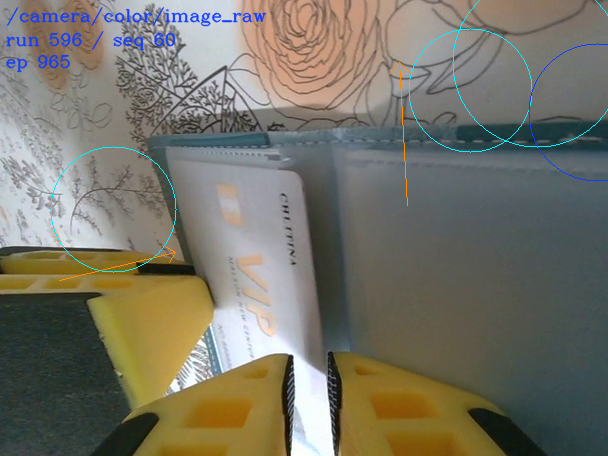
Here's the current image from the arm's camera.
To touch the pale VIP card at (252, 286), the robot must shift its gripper 1.6 centimeters left, 1.3 centimeters up and 1.8 centimeters forward.
